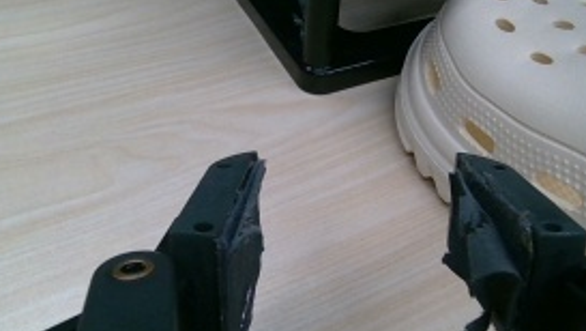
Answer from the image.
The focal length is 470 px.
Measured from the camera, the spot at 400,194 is 203 mm away.
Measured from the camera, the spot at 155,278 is 68 mm away.
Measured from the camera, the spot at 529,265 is 73 mm away.
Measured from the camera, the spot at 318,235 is 187 mm away.
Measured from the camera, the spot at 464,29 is 181 mm away.
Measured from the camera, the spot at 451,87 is 182 mm away.
